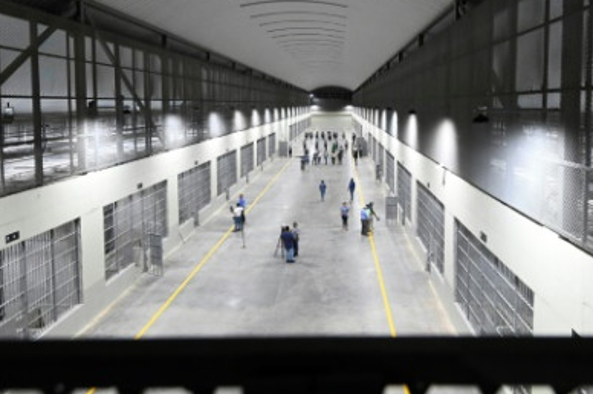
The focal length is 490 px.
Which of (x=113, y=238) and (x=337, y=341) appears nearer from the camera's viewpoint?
(x=337, y=341)

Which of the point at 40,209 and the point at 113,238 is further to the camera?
the point at 113,238

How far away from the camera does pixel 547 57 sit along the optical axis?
809 centimetres

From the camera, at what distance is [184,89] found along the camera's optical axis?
24.5 meters

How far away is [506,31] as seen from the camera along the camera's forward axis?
9899 millimetres

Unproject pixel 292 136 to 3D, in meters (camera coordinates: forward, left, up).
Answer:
(72.60, 0.48, 9.10)

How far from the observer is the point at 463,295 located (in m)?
13.6

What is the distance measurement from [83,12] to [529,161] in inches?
492

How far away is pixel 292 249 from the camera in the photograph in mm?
18158

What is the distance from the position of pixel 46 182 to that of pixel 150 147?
6.87 metres

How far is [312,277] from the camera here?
666 inches

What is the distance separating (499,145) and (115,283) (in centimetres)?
1217

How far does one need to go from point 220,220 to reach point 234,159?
9481mm

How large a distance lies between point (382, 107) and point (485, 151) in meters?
25.5

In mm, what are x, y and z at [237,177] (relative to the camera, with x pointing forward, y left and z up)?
(35429, 4124, 1466)

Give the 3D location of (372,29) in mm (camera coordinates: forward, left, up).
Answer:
(21391, -3443, 7597)

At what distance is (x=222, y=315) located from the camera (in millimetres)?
14370

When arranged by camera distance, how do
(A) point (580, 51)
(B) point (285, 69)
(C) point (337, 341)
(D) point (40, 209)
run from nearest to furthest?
(C) point (337, 341)
(A) point (580, 51)
(D) point (40, 209)
(B) point (285, 69)

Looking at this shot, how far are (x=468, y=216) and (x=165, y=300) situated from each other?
9.43 meters

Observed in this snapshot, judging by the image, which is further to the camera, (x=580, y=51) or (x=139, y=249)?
(x=139, y=249)

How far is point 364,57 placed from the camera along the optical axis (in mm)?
32667

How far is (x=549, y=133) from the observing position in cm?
828

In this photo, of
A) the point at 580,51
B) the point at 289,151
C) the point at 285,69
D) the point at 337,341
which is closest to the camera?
the point at 337,341
